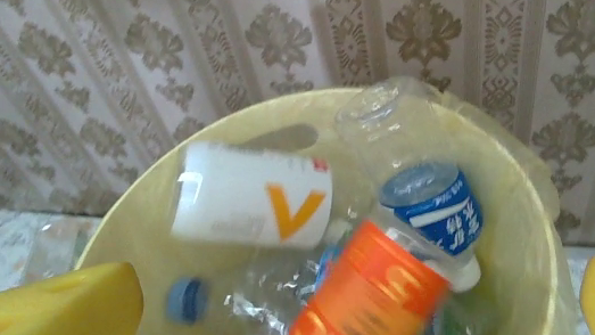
Relative to the gripper, is the blue-labelled bottle near (438, 209) positioned on the left or the right in this image? Answer: right
With respect to the image's vertical axis, is the orange-labelled bottle near (375, 307) displaced down or up from the blue-labelled bottle near (438, 209)? Answer: down
Is advancing the gripper 37 centimetres enough to take its fingertips past the blue-labelled bottle near (438, 209)? True or false? Answer: True
